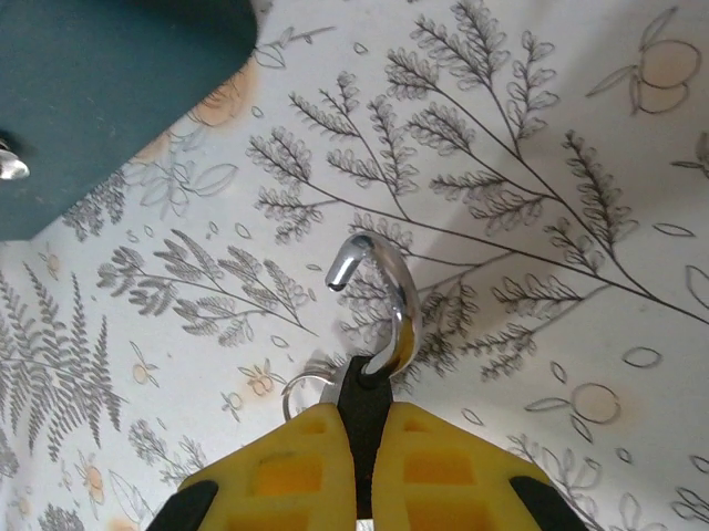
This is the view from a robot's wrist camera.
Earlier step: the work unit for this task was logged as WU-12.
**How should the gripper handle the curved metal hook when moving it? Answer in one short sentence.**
Keep a firm grip and move slowly so the hook doesn't snag on anything.

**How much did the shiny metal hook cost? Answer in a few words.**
Can't tell from the photo.

**How far is the surface at (480, 313) from me, looking through this camera?**
Around 10.3 cm.

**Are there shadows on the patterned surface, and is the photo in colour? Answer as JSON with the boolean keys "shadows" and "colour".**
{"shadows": true, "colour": true}

**Which one is closer up, the surface at (353, 208) or the point at (361, 387)?**
The point at (361, 387), it seems.

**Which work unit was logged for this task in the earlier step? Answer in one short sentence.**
The work unit logged was WU-12.

